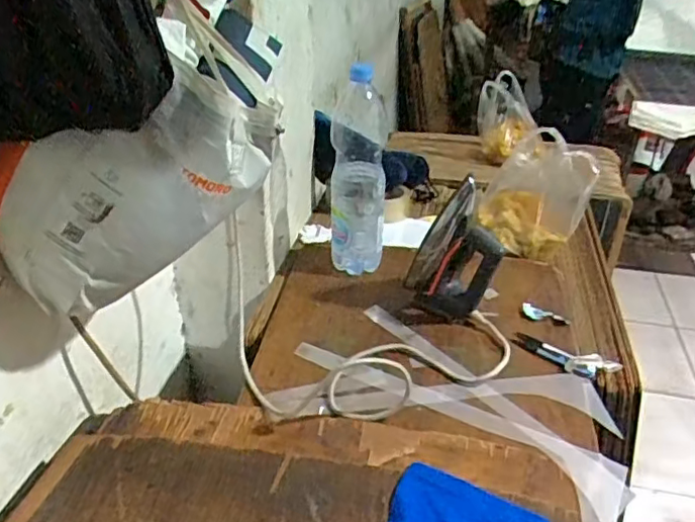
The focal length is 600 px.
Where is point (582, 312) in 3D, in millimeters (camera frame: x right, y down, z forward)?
(375, 81, 963)

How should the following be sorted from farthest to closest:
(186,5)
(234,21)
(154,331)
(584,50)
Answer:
(584,50) → (154,331) → (234,21) → (186,5)

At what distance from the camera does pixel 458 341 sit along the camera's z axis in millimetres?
895

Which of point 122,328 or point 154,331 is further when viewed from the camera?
point 154,331

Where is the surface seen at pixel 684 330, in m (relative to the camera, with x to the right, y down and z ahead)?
(1.264, 0.260, 2.263)

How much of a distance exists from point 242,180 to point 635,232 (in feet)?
7.279

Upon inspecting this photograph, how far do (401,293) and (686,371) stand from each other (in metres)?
1.554

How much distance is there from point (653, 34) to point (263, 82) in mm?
2252

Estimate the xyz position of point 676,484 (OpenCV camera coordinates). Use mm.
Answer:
(922, 625, 1692)

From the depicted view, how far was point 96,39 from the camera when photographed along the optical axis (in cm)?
43.0

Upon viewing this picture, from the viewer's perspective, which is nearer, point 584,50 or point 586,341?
point 586,341

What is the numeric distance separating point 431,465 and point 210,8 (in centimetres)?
54.7

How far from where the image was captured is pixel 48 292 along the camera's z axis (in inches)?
24.29

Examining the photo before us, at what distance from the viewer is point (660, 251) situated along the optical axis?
2.460m

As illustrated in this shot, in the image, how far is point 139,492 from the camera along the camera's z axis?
674 millimetres

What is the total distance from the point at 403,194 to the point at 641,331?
138.0 centimetres

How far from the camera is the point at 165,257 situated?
2.039 feet

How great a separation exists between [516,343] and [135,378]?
58.6 cm

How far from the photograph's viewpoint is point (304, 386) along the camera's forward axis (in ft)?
2.655

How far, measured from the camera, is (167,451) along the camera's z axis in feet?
2.359

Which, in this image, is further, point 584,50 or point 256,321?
point 584,50

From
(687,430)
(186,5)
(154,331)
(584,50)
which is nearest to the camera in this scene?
(186,5)

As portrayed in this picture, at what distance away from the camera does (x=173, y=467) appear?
0.699m
